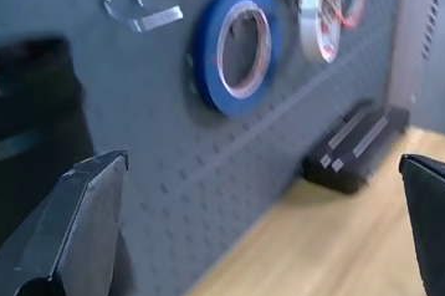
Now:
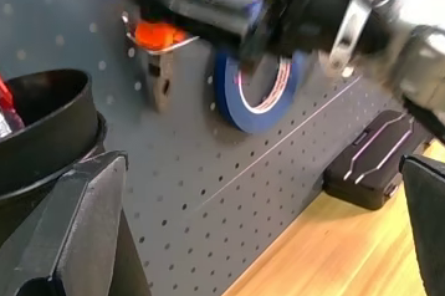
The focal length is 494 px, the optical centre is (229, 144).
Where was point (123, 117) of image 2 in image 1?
[102, 93]
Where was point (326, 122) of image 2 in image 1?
[304, 108]
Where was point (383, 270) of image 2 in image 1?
[360, 254]
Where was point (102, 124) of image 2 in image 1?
[81, 89]
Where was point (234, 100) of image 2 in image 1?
[214, 80]
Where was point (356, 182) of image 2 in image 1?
[336, 169]
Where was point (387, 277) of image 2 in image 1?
[364, 261]
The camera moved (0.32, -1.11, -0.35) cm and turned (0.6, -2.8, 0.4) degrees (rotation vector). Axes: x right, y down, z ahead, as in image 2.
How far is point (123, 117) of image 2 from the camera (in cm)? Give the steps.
Match in image 1: (102, 93)
Lens distortion: small
Without the rotation = (102, 93) rotated by (-0.6, 2.8, -0.4) degrees = (127, 100)
Parallax in y = 100 − 117 = -17 px
Pixels from centre = 100 − 144 = -44 px
Depth = (focal length × move down − pixels from centre × move ahead) / parallax = (494 × (-1.11) − (-44) × (-0.35)) / (-17) = (-548.34 − 15.4) / (-17) = -563.74 / (-17) = 33.2 cm
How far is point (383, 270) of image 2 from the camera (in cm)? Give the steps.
Match in image 1: (360, 254)
Lens distortion: small
Without the rotation = (360, 254) rotated by (-0.6, 2.8, -0.4) degrees = (387, 260)
Parallax in y = 260 − 270 = -10 px
Pixels from centre = 260 − 144 = 116 px
Depth = (focal length × move down − pixels from centre × move ahead) / parallax = (494 × (-1.11) − 116 × (-0.35)) / (-10) = (-548.34 − (-40.6)) / (-10) = -507.74 / (-10) = 50.8 cm
